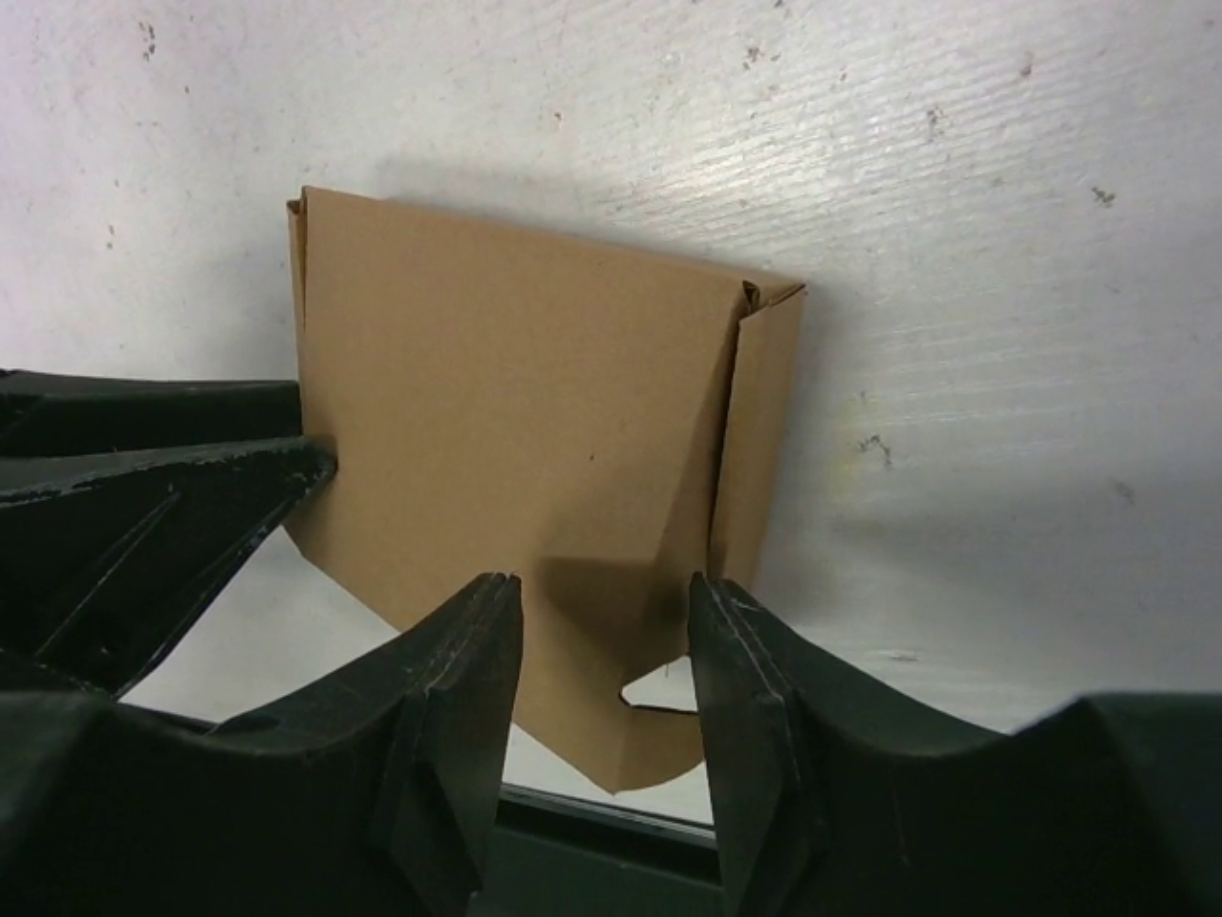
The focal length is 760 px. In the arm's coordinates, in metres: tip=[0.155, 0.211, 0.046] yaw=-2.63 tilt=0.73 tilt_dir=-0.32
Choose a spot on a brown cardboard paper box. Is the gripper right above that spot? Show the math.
Brown cardboard paper box: pixel (554, 409)
Going straight down, the gripper lands at: (598, 546)
Gap right in the picture ~ -0.014 m
Gap up in the picture ~ 0.025 m
Picture right, in the arm's axes = (cos(yaw), sin(yaw)) = (cos(-2.63), sin(-2.63)) = (-0.872, -0.490)
Picture up, in the arm's axes = (-sin(yaw), cos(yaw)) = (0.490, -0.872)
Move = gap right * picture right + gap up * picture up = -0.014 * (-0.872, -0.490) + 0.025 * (0.490, -0.872) = (0.024, -0.015) m
Goal = tip + move = (0.155, 0.211) + (0.024, -0.015) = (0.179, 0.196) m
Length of the move = sqrt(0.024**2 + (-0.015)**2) = 0.028 m
Lined up (within 0.02 m)? 0.028 >= 0.02, so no
